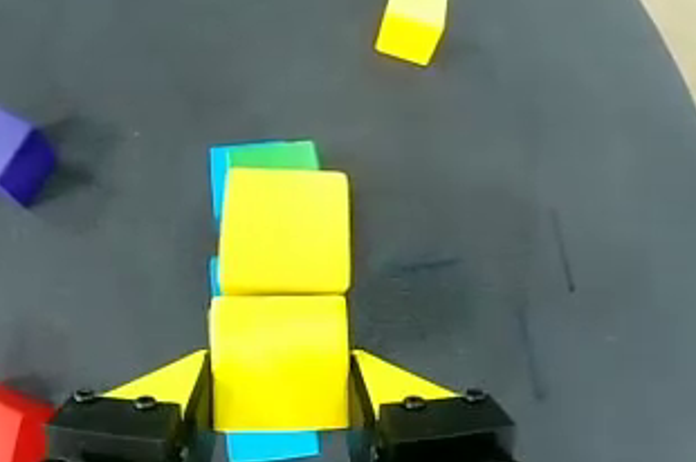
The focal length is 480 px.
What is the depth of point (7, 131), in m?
0.180
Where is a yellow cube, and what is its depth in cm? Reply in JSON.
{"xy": [279, 362], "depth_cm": 9.0}
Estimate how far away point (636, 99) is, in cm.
25.3
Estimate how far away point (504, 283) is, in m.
0.198
